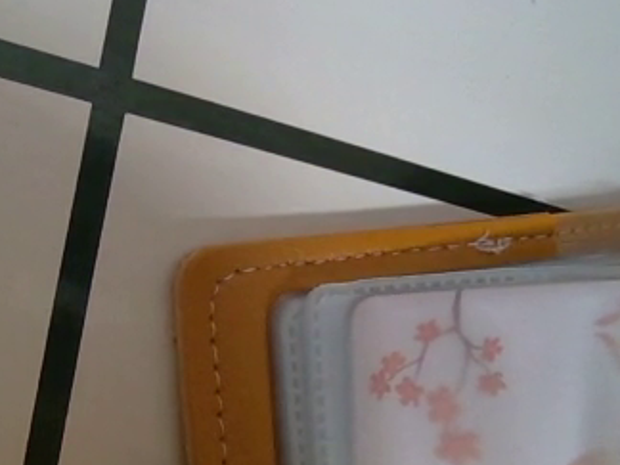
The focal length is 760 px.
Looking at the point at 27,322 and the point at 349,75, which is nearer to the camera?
the point at 27,322

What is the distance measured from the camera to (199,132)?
0.091 metres

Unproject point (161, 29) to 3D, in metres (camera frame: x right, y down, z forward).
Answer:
(-0.017, -0.023, 0.088)

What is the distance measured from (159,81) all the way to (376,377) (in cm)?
4.4

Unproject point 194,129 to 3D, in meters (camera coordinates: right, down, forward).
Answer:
(-0.014, -0.012, 0.090)

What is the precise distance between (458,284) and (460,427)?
0.019 metres

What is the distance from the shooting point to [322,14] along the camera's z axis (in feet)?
0.325

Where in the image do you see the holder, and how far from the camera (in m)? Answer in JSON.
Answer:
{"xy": [224, 408], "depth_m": 0.088}

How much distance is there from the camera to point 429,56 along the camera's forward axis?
4.24 inches

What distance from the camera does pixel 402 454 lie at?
95mm

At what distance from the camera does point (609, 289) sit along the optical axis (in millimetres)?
106

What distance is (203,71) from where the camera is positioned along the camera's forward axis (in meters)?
0.091

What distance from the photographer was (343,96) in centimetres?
10.1

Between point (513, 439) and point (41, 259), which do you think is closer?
point (41, 259)

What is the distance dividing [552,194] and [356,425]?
0.050 m

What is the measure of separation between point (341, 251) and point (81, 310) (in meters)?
0.033

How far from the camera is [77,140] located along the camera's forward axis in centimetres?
8.3
